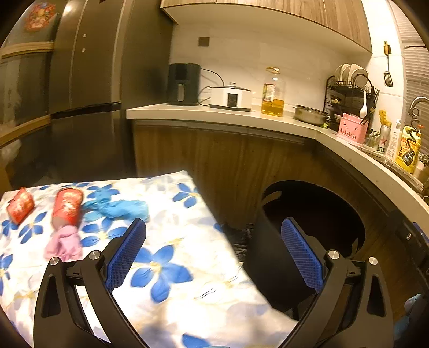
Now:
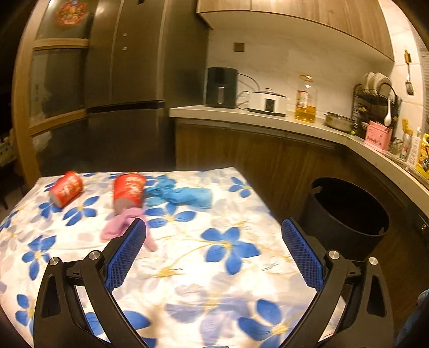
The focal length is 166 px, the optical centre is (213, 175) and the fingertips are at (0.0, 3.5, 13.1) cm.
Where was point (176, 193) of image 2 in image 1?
[111, 207]
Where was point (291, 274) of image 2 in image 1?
[230, 304]
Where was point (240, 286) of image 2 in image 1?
[165, 316]
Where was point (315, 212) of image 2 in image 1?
[263, 226]
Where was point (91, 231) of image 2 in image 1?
[37, 249]
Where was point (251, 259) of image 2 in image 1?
[181, 285]
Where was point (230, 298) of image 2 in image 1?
[153, 329]
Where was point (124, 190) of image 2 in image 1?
[60, 208]
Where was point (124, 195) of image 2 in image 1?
[59, 213]
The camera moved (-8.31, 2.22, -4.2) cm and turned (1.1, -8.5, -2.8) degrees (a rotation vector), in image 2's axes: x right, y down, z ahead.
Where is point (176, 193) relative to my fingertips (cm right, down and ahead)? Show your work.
Match in image 1: (111, 207)
Lens distortion: too large to triangulate
Depth by eye: about 35.0 cm
Right of the camera: about -8.0 cm
Down from the camera: about 3.9 cm
From the fingertips = (right, down, depth) - fingertips = (-8.0, 3.9, 35.0) - (0.0, 3.5, 13.1) = (-8.0, 0.4, 21.9) cm
Would the fingertips close on that exact spot? no
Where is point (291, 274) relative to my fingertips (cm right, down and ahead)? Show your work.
Match in image 1: (230, 304)
Lens distortion: too large to triangulate
Depth by eye: about 20.6 cm
Right of the camera: about 12.3 cm
Down from the camera: about 15.7 cm
From the fingertips = (right, down, depth) - fingertips = (12.3, 15.7, 20.6) - (0.0, 3.5, 13.1) = (12.3, 12.2, 7.5) cm
Would the fingertips close on that exact spot? no
